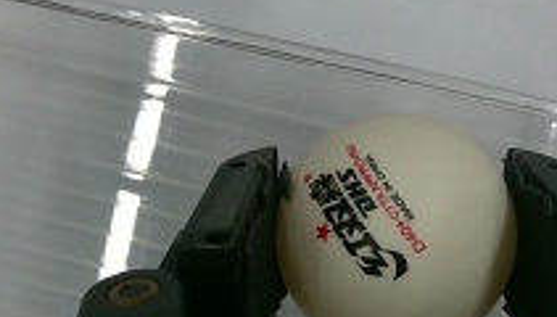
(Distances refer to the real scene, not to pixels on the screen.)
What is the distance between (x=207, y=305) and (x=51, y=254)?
0.13 m

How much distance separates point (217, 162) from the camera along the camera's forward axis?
18.1cm

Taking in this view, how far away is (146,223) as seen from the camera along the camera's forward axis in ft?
0.60

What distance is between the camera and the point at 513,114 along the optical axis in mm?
171

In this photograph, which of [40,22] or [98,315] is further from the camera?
[40,22]

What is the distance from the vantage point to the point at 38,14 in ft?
0.63

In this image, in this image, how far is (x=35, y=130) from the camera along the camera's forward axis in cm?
18.9

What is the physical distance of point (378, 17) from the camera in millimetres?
177

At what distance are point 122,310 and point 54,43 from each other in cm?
14.4

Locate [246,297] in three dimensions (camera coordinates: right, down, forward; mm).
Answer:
(-4, 18, 74)

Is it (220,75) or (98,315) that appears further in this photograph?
(220,75)

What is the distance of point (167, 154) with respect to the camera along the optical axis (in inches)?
7.22

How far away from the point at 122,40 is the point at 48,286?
0.265 feet

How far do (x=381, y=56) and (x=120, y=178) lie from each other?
0.09 meters

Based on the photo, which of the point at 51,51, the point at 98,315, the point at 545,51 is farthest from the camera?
the point at 51,51

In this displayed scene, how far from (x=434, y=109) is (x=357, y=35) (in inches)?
1.30

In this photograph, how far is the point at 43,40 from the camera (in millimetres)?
191

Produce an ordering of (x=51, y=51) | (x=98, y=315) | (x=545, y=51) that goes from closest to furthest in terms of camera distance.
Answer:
(x=98, y=315)
(x=545, y=51)
(x=51, y=51)

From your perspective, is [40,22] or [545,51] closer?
[545,51]

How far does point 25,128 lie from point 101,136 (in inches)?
0.97

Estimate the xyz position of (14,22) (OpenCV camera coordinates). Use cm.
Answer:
(-8.3, -4.3, 19.2)

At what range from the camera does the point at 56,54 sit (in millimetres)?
190

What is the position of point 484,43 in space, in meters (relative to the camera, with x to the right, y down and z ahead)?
(0.064, -0.036, 0.172)
